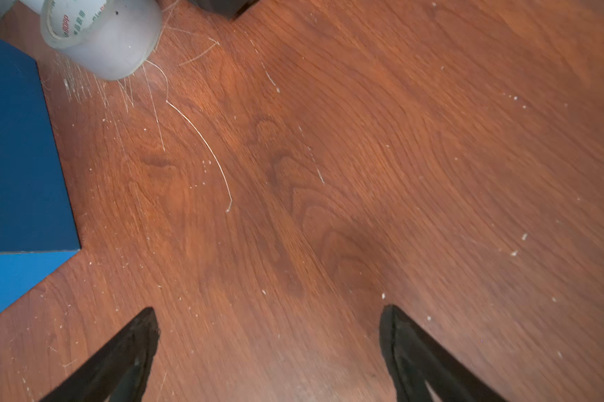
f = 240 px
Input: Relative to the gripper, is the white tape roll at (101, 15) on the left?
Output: yes
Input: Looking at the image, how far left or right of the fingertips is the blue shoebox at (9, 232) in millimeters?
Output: left: 190
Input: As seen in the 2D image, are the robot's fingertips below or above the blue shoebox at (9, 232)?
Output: below
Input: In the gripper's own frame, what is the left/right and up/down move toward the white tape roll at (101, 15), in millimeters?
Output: left: 140; up: 116
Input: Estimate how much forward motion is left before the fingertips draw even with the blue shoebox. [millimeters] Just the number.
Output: 75
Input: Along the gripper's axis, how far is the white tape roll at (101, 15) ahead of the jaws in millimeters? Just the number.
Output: 165
